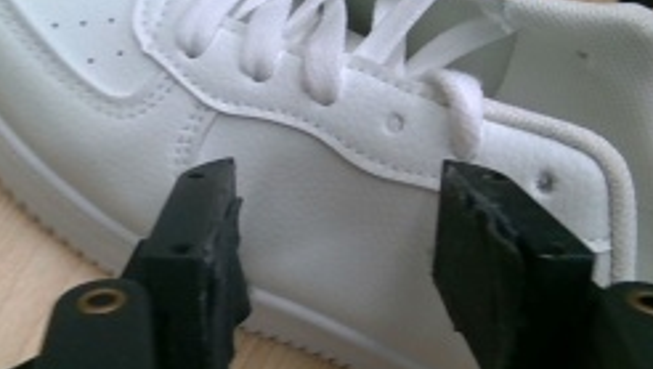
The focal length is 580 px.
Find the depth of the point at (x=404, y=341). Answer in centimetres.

~15.7 centimetres.

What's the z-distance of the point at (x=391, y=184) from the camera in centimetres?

~12.8 centimetres.

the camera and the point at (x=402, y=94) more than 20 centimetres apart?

No.

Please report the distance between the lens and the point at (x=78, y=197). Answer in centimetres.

~15.0 centimetres.

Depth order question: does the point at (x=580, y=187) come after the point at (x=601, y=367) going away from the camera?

Yes.

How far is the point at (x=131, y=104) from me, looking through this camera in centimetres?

~14.1 centimetres.

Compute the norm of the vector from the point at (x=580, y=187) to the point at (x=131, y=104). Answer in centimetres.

~10.3 centimetres.

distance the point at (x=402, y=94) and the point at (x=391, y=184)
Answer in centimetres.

~2.0 centimetres.

